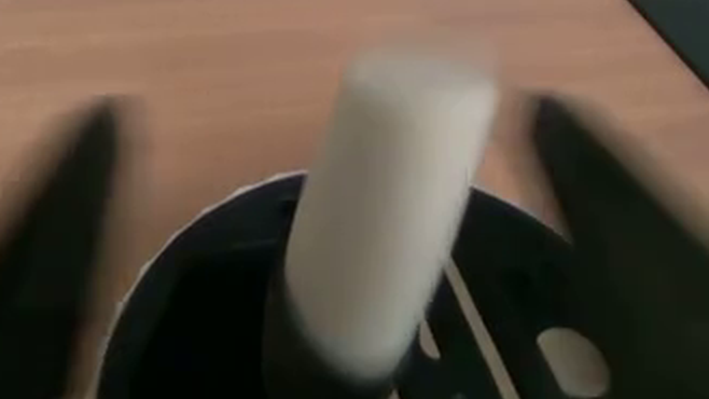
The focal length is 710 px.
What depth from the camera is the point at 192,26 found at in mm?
554

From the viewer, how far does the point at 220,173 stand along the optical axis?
0.457 metres

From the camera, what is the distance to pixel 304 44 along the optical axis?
0.560 metres

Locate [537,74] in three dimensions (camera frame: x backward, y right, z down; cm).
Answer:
(-59.1, 15.0, -10.5)

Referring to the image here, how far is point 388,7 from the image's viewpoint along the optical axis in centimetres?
61.4

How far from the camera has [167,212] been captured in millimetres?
428

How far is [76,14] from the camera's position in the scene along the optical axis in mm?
547

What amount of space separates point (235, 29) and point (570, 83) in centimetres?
27.9

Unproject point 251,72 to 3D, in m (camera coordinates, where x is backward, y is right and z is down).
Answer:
(-0.528, -0.080, -0.098)

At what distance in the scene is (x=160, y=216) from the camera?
1.391 feet

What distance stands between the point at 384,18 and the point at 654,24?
0.841 ft

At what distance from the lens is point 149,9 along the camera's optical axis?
1.845ft

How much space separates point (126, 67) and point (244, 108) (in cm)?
10.1

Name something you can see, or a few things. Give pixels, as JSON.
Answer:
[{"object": "white-handled utensil", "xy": [376, 246]}]
